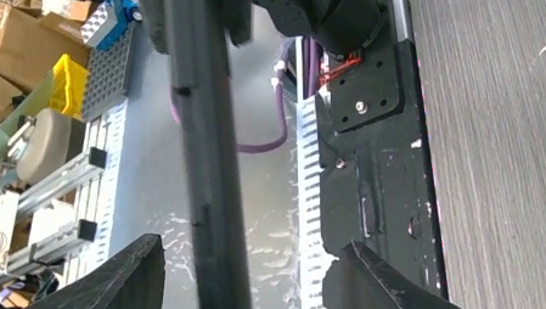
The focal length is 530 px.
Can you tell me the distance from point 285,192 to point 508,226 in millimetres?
213

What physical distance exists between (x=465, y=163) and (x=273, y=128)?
0.717 feet

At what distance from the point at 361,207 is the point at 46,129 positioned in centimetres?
210.3

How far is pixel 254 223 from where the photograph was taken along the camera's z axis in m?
0.521

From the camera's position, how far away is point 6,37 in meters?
2.925

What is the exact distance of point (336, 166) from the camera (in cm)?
47.2

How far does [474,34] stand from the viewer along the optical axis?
424 mm

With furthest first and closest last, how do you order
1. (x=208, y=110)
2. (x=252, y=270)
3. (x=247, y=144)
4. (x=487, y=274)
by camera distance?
(x=247, y=144) > (x=252, y=270) > (x=487, y=274) > (x=208, y=110)

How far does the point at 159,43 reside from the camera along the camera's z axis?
0.139m

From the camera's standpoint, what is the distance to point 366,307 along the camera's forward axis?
104mm

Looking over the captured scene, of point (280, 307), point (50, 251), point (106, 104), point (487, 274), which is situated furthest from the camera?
point (106, 104)

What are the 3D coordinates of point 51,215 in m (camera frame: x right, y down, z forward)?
(-0.370, 0.103, 0.865)

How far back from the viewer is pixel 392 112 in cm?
44.8

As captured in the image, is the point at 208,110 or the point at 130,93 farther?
the point at 130,93

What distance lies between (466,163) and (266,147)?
0.212 metres

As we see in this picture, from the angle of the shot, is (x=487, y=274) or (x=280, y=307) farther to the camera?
(x=280, y=307)

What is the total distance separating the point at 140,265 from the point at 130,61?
76.7cm

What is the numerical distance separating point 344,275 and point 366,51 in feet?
1.252

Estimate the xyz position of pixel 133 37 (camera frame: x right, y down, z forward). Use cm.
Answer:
(-22.2, -18.5, 84.0)

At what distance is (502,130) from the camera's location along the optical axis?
0.380m

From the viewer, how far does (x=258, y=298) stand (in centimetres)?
48.3

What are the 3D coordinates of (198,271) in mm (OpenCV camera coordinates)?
(-16, 25, 110)

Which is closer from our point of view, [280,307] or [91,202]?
[280,307]
